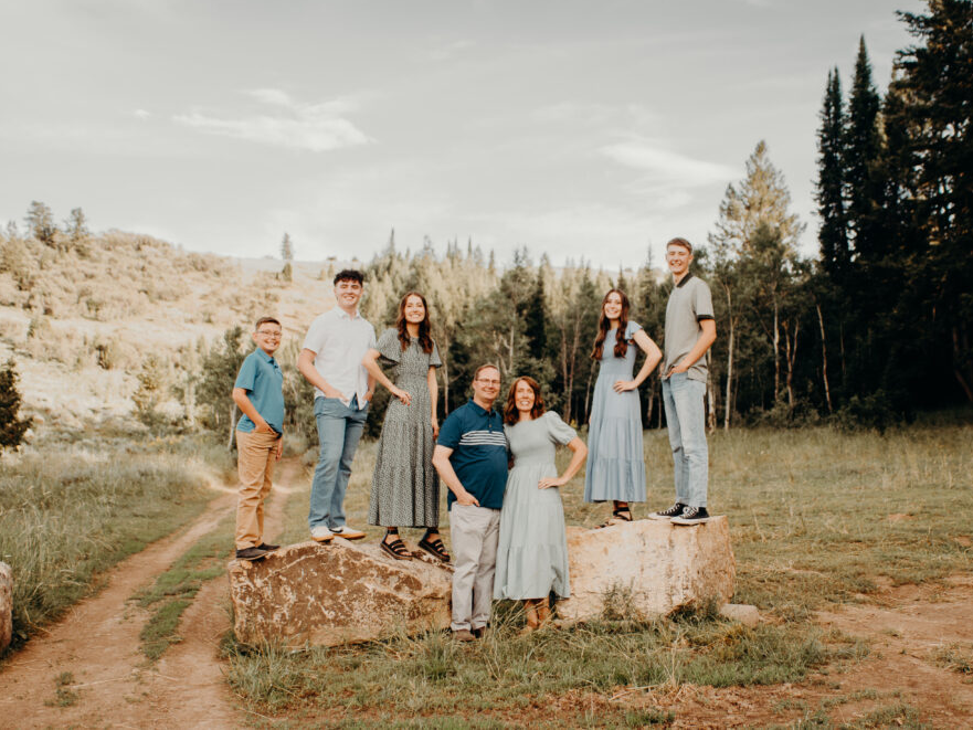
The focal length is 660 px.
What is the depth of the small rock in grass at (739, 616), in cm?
610.4
